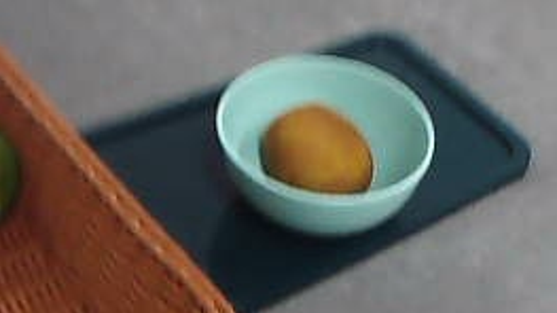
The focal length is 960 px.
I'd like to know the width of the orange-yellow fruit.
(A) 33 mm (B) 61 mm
B
